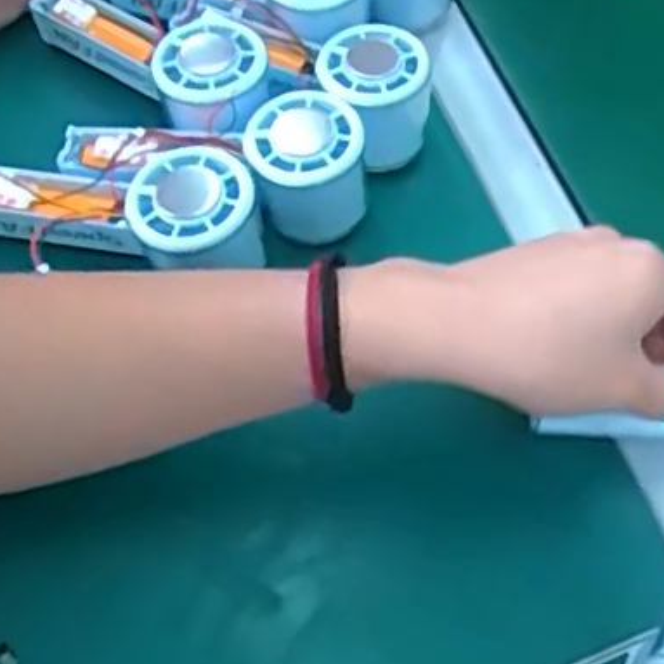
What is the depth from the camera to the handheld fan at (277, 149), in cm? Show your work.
Opposite edges: (70, 127), (361, 219)
True span parallel to the image plane ≈ 15.3 cm
Span in pixels = √((361 − 70)² + (219 − 127)²) = 305 px
Focal length ≈ 970 px
Depth = focal length × true span / span in pixels = 970 × 15.3 / 305 = 48.7 cm
